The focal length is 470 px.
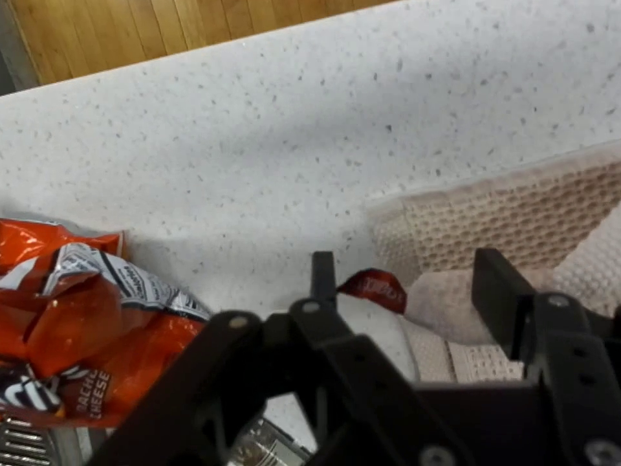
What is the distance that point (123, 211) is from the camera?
0.262 metres

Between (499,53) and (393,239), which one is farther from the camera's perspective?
(393,239)

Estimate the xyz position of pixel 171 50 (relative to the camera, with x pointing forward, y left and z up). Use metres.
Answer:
(1.146, 0.338, 0.442)

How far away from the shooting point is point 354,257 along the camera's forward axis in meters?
0.230

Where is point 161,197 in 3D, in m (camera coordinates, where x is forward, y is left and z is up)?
(0.250, 0.078, 0.019)

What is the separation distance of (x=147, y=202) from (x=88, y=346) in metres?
0.086

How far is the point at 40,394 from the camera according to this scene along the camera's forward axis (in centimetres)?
19.2

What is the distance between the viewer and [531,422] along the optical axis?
8.4 cm

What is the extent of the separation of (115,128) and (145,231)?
0.187 ft

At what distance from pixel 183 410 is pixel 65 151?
0.214 m

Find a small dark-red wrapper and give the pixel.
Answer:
(379, 289)

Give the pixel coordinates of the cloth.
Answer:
(451, 304)

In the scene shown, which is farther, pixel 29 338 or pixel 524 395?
pixel 29 338

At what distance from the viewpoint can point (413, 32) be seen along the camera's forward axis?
0.181 meters

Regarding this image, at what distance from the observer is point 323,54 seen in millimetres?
195

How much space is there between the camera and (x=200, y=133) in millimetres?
228

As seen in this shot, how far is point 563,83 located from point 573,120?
0.048ft

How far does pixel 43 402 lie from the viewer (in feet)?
0.636

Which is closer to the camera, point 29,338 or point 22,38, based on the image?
point 29,338
